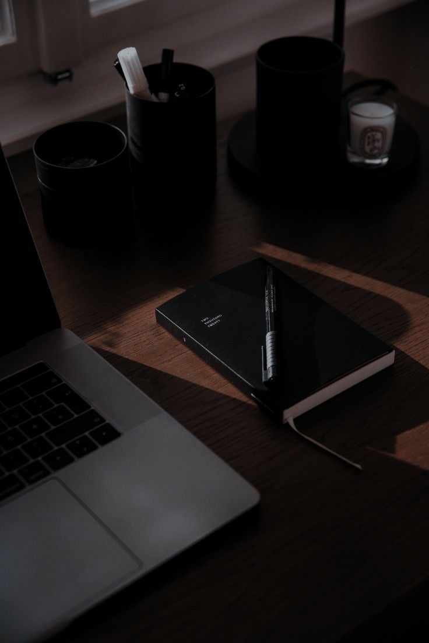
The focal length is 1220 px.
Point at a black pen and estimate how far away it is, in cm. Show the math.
Position in the image: (270, 331)
Opposite edges: (270, 265), (270, 382)
Size in the image = 382 - 265 = 117 px
Actual size ≈ 10.4 cm
Depth = focal length * actual size / size in the image = 1220 * 10.4 / 117 = 108.4 cm
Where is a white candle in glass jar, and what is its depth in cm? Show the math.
Position in the image: (371, 127)
Opposite edges: (370, 159), (371, 100)
Size in the image = sqrt((371 - 370)^2 + (159 - 100)^2) = 59 px
Actual size ≈ 6.3 cm
Depth = focal length * actual size / size in the image = 1220 * 6.3 / 59 = 130.3 cm
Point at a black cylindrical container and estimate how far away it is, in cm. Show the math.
Position in the image: (173, 143)
Opposite edges: (165, 219), (180, 62)
Size in the image = sqrt((180 - 165)^2 + (219 - 62)^2) = 158 px
Actual size ≈ 16.4 cm
Depth = focal length * actual size / size in the image = 1220 * 16.4 / 158 = 126.6 cm
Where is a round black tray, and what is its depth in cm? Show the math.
Position in the image: (337, 173)
Opposite edges: (229, 160), (417, 165)
Size in the image = sqrt((417 - 229)^2 + (165 - 160)^2) = 188 px
Actual size ≈ 20.4 cm
Depth = focal length * actual size / size in the image = 1220 * 20.4 / 188 = 132.4 cm
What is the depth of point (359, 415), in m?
1.056
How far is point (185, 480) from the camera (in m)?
0.984
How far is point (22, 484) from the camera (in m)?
0.976
